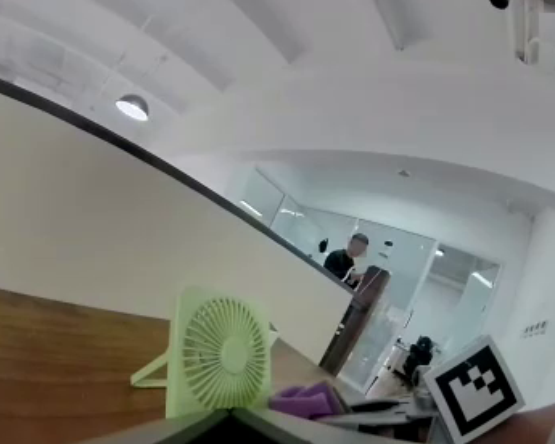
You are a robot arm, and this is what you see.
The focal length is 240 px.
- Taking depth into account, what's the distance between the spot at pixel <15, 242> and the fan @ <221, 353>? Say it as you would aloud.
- thirty-two centimetres
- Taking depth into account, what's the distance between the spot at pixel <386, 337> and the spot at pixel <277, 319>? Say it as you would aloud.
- three hundred eleven centimetres
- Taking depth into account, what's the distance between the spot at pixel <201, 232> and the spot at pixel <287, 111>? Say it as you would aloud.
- two hundred ninety-six centimetres
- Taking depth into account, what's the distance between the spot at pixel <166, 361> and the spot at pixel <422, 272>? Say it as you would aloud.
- three hundred eighty-two centimetres
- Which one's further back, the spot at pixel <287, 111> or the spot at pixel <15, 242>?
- the spot at pixel <287, 111>
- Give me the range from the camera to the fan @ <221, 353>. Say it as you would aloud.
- nineteen centimetres
